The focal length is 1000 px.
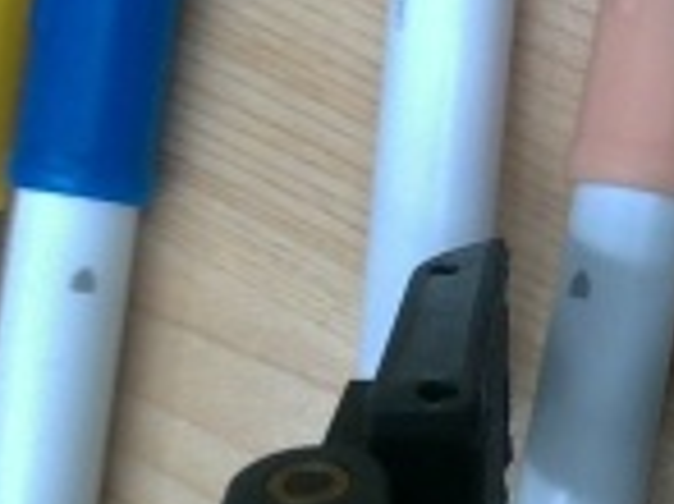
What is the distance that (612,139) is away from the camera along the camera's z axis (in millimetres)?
109

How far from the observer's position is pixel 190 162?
141 mm

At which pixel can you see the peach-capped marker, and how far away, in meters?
(662, 29), 0.109 meters

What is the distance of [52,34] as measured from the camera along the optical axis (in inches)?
5.19

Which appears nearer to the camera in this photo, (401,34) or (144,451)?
(401,34)

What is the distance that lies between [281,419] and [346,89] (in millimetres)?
44

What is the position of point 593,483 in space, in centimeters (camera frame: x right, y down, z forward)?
(2.8, 2.6, 10.7)

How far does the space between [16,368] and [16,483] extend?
1.4 cm

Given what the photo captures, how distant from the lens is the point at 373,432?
7.4 centimetres

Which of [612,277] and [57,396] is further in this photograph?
[57,396]

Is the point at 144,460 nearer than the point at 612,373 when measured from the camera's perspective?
No

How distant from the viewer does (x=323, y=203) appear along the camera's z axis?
0.440 ft

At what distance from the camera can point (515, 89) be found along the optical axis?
0.412 ft

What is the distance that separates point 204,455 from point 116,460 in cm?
1.3

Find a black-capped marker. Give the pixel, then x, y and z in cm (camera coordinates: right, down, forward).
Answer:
[451,29], at (1.4, -2.6, 11.6)

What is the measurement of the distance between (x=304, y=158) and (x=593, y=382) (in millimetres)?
50

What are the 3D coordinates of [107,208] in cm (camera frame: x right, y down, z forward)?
(-2.7, -0.5, 13.1)

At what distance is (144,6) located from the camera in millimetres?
132

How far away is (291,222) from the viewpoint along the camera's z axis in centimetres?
13.5
